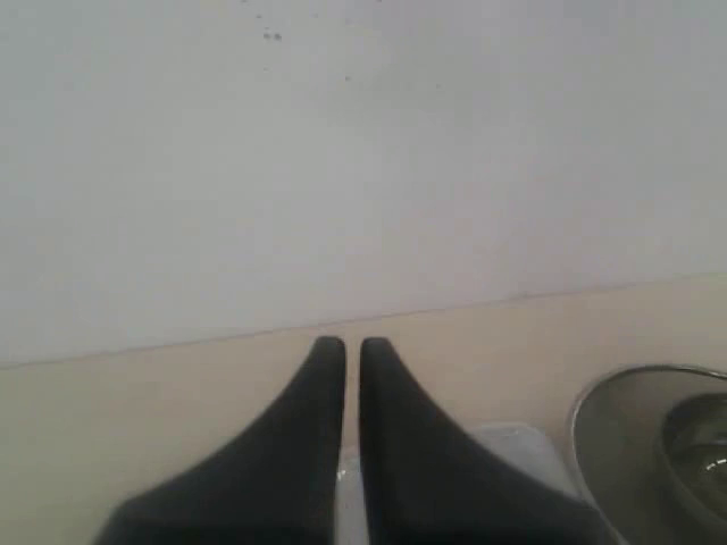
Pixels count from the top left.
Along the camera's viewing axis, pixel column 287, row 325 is 63.7 cm out.
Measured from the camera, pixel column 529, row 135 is 58.0 cm away.
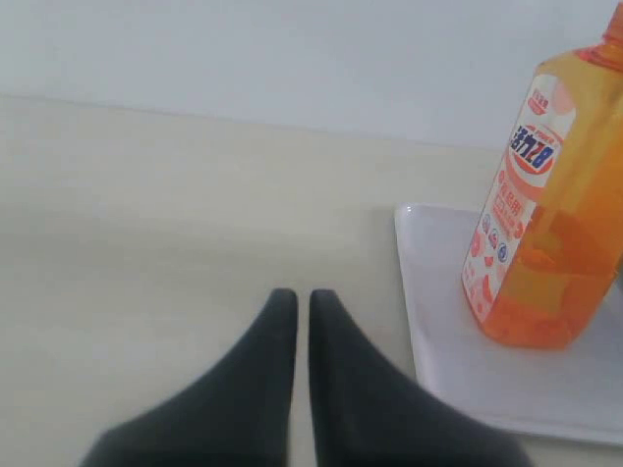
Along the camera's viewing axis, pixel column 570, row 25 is 57.3 cm out.
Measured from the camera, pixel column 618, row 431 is 32.3 cm away.
